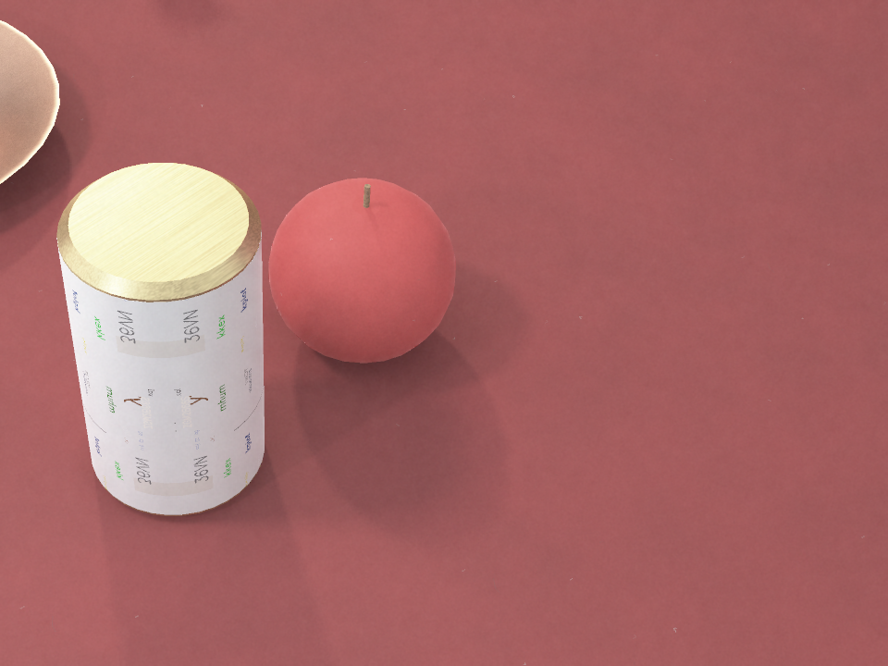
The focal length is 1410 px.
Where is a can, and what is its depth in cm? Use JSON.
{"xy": [167, 334], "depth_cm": 45.3}
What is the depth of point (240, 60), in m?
0.726
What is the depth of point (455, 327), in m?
0.608
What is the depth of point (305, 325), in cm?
55.5
